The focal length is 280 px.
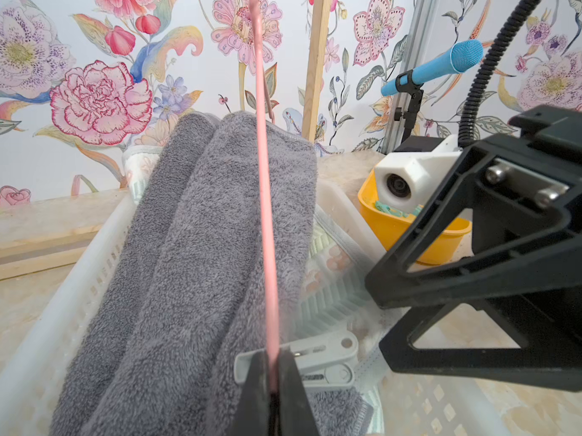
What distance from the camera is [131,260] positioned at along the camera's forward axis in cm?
22.6

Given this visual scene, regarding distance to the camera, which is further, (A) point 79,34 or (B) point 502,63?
(B) point 502,63

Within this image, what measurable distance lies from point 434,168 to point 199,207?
16.7cm

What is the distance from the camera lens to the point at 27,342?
161mm

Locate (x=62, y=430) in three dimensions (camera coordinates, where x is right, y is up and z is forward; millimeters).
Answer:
(-130, -112, 156)

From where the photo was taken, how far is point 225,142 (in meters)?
0.26

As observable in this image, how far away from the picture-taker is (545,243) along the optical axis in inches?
3.88

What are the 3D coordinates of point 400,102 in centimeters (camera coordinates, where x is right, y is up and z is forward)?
(27.3, 27.3, 72.2)

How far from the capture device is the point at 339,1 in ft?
2.04

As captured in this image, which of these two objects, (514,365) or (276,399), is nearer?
(276,399)

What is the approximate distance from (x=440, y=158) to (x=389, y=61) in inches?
28.27

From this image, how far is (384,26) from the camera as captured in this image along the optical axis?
2.340ft

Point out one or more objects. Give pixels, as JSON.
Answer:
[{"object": "pink wire hanger", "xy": [265, 225]}]

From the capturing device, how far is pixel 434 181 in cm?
18.8

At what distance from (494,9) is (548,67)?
0.17m

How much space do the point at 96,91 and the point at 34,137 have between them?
0.12 meters

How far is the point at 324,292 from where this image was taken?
0.798 ft

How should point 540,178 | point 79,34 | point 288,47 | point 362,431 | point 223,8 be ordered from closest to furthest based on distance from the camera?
point 540,178 < point 362,431 < point 79,34 < point 223,8 < point 288,47
